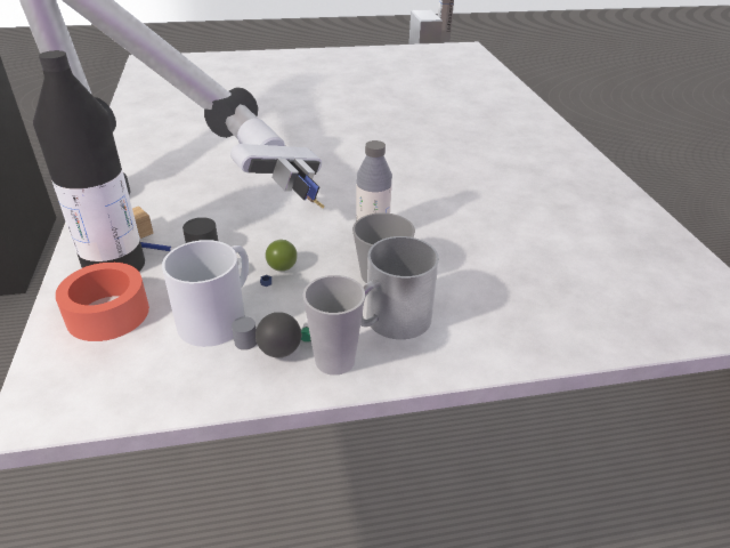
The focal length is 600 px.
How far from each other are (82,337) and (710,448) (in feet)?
5.271

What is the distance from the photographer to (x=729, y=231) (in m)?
2.488

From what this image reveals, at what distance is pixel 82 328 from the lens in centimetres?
75.3

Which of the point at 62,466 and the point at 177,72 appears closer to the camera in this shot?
the point at 177,72

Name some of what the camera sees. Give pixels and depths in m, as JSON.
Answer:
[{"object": "bottle", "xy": [373, 182], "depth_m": 0.884}, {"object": "ball", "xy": [281, 255], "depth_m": 0.859}]

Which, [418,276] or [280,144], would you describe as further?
[280,144]

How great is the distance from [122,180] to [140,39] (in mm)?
246

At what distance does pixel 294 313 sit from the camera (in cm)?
81.7

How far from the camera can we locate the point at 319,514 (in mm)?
1447

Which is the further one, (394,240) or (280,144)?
(280,144)

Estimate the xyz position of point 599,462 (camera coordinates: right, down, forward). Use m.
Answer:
(0.620, 0.500, 1.578)

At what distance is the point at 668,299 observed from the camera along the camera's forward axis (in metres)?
0.856

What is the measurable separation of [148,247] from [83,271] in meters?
0.135

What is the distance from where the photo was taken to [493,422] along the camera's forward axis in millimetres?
1675

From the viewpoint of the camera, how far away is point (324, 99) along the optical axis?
1.429 metres

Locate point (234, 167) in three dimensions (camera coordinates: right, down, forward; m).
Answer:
(-0.252, -0.206, 1.149)

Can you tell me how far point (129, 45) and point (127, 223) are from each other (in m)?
0.285

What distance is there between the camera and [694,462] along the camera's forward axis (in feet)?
5.195
